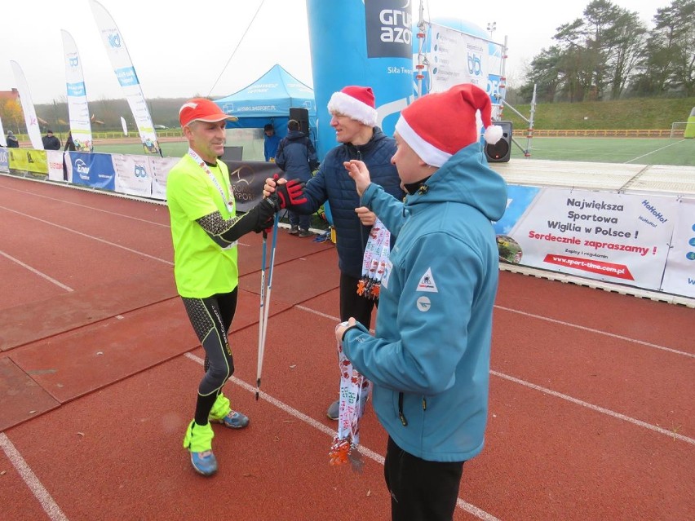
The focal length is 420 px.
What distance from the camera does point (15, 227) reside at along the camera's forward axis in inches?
391

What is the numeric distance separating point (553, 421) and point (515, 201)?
4.21 m

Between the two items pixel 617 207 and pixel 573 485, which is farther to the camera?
pixel 617 207

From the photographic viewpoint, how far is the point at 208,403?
9.08 feet

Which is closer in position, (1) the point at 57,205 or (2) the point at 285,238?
(2) the point at 285,238

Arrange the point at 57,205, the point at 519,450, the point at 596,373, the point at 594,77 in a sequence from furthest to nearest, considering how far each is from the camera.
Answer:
the point at 594,77, the point at 57,205, the point at 596,373, the point at 519,450

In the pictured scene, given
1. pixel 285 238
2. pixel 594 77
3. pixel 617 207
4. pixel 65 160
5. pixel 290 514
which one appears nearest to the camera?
pixel 290 514

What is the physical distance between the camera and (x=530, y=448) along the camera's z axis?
10.0 feet

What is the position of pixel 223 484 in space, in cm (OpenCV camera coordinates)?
(-81, 148, 276)

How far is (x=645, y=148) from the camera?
25312 millimetres

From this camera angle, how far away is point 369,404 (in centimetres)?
365

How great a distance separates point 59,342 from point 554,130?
5038 centimetres

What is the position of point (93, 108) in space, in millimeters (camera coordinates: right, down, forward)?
(-30431, -18268, 50219)

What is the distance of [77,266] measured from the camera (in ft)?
23.5

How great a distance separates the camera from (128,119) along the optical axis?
56.0 m

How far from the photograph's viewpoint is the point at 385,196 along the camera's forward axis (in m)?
2.24

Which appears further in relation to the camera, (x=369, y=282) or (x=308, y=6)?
(x=308, y=6)

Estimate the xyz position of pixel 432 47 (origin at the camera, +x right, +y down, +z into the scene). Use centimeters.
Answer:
(178, -443, 873)

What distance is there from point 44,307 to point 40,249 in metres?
3.47

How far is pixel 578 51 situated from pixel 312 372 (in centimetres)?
6085

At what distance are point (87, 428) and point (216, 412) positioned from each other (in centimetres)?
102

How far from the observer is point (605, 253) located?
605 cm

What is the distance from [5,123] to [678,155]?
6274cm
